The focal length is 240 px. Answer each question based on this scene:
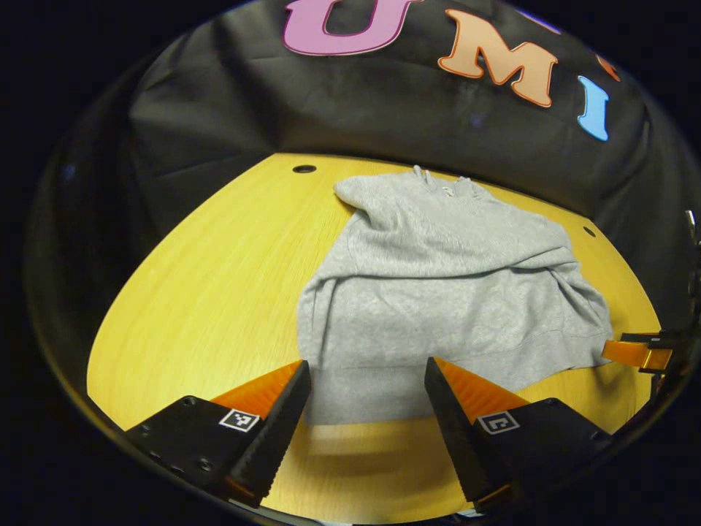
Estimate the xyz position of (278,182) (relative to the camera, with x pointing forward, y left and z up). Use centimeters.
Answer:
(40.6, 13.9, 17.3)

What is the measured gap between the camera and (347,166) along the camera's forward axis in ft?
1.592

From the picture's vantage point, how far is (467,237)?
0.804 feet

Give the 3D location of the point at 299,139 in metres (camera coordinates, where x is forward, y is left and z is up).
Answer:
(0.505, 0.135, 0.353)

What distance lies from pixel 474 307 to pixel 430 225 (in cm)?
11.3

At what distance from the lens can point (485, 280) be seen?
22.9 centimetres

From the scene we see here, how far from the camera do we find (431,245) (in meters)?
0.241

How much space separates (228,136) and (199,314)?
0.529 meters

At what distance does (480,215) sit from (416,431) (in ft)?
1.092

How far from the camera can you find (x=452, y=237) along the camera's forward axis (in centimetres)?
23.9

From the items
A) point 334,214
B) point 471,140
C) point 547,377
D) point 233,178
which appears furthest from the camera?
point 233,178

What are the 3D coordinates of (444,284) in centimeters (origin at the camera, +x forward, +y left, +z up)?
(22.6, -9.6, -2.5)

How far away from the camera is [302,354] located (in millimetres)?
172

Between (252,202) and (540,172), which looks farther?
(540,172)

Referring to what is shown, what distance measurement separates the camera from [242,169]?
0.537 metres

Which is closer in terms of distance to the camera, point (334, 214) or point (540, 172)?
point (334, 214)

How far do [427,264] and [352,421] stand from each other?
7.23 inches

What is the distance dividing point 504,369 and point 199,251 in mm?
367

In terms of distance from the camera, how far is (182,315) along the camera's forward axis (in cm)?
19.0

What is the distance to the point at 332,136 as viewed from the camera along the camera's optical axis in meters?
0.492

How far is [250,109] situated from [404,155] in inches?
16.52

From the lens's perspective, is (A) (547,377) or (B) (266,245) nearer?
(A) (547,377)

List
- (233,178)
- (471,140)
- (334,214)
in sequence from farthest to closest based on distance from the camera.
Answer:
(233,178) → (471,140) → (334,214)
